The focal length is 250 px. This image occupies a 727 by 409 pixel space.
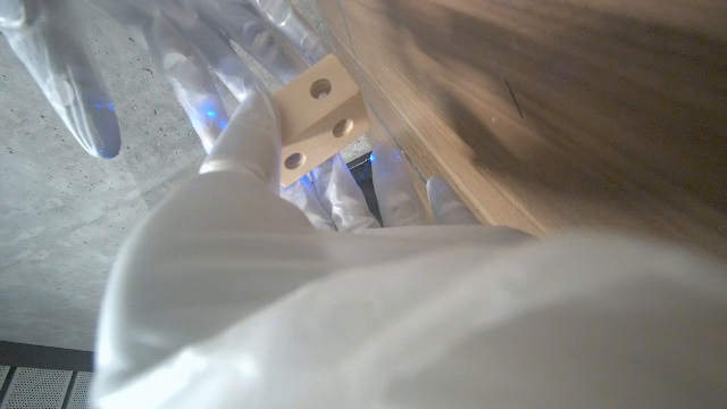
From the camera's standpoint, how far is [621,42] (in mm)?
80

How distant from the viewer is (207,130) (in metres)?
0.15

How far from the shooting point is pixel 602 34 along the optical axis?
0.08 metres

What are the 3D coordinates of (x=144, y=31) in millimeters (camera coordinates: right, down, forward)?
(-129, -100, 153)

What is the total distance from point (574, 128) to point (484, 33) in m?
0.07

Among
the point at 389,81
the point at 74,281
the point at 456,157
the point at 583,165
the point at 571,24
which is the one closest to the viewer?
the point at 571,24

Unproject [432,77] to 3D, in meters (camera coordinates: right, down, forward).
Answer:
(0.063, -0.103, 0.213)

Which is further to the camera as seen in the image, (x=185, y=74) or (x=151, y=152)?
(x=151, y=152)

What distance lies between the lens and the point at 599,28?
8.4 centimetres

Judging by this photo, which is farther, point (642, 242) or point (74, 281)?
point (74, 281)

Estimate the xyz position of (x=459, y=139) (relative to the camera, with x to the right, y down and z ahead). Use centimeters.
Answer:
(8.6, -5.6, 21.4)

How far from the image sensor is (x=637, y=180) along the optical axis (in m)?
0.09

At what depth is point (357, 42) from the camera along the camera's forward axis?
39.4 centimetres

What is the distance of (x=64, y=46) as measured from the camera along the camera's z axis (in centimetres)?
13.2

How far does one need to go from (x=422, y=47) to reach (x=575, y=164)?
0.15 metres

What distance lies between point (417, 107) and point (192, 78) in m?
0.21

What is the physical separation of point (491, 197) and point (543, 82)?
0.10 m

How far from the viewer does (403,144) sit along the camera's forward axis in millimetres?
400

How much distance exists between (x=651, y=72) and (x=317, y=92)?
4.69 inches

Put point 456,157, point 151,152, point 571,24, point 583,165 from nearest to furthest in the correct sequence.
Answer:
point 571,24, point 583,165, point 456,157, point 151,152

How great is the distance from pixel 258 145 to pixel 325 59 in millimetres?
62

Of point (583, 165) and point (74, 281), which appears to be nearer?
point (583, 165)

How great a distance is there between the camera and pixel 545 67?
0.357ft
